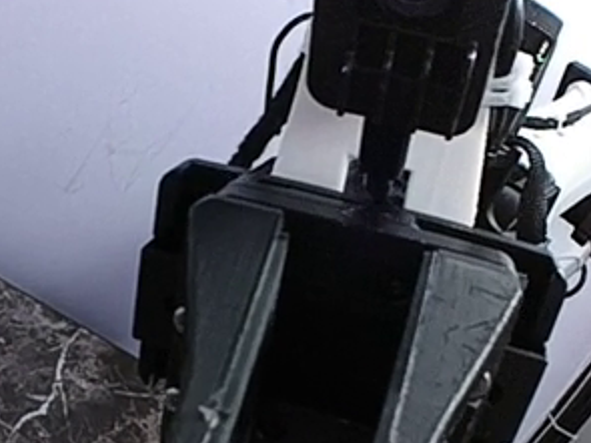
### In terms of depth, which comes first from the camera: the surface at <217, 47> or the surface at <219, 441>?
The surface at <219, 441>

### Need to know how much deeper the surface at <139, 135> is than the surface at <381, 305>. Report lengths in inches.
21.5 in

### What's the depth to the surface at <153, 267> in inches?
6.4 in

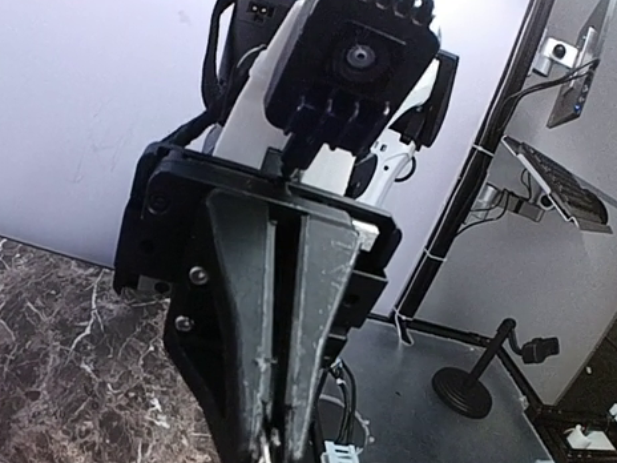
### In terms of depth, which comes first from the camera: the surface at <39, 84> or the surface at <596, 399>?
The surface at <39, 84>

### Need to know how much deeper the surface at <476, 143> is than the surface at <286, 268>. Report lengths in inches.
22.8 in

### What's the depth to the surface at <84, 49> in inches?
23.3 in

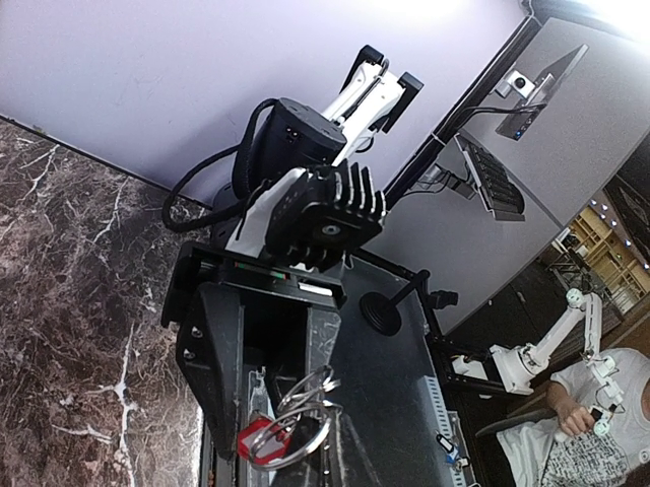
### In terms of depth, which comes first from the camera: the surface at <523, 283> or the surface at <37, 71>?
The surface at <37, 71>

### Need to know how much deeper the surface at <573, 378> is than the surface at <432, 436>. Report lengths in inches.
5.6 in

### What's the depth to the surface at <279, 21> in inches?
20.8 in

